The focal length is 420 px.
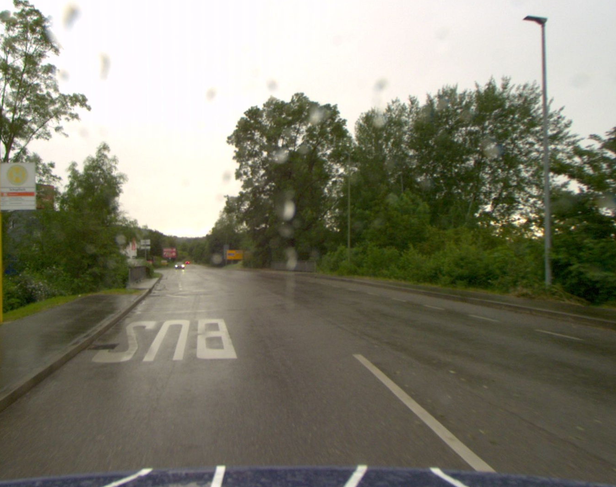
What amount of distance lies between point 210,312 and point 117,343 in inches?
172

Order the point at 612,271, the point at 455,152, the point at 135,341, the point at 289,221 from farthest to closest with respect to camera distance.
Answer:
the point at 289,221, the point at 455,152, the point at 612,271, the point at 135,341

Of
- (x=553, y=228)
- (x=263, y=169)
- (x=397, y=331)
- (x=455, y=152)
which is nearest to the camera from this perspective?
(x=397, y=331)

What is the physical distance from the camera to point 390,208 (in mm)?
28466

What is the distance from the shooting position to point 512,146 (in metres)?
39.0

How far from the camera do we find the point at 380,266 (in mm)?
25975

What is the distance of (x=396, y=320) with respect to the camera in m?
10.9

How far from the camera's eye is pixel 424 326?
33.5ft

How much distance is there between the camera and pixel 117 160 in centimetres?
1934

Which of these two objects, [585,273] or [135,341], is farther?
[585,273]

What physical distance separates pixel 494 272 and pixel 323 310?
7.51 metres

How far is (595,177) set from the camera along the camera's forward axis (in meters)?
16.0

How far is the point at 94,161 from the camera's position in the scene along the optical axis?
19.1 metres

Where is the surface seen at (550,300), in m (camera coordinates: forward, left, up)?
(13.09, -6.38, -1.59)

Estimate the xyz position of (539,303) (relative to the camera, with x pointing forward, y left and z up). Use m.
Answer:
(13.27, -6.18, -1.70)

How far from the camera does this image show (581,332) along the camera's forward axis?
32.8ft

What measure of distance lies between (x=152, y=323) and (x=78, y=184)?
13.0 m

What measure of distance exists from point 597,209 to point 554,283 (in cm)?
223

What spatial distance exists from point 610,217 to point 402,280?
8.87 meters

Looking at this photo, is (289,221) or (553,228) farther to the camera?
(289,221)

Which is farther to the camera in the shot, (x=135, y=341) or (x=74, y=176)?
(x=74, y=176)

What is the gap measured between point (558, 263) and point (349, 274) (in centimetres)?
1508

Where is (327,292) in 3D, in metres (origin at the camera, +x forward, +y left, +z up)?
(18.16, -0.61, -2.10)
